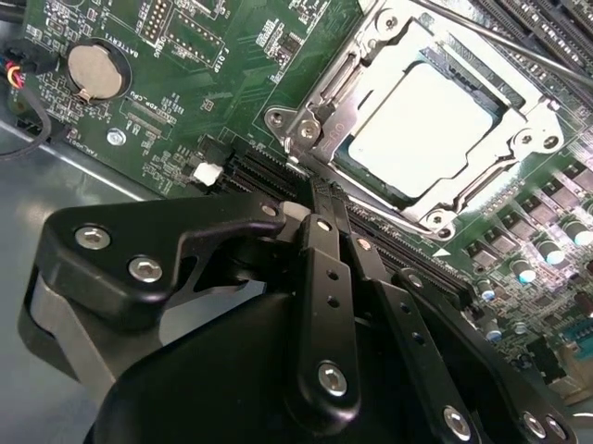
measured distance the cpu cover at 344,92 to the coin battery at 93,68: 93 millimeters
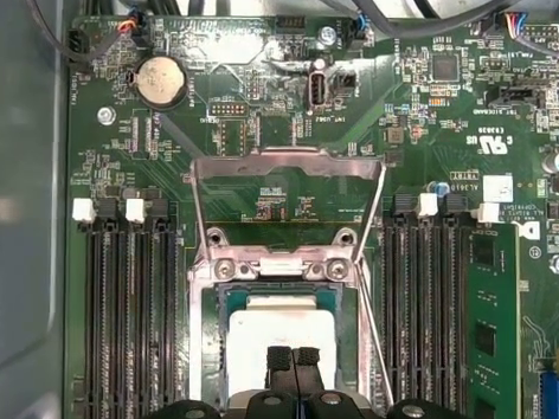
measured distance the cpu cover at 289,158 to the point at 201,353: 89 millimeters
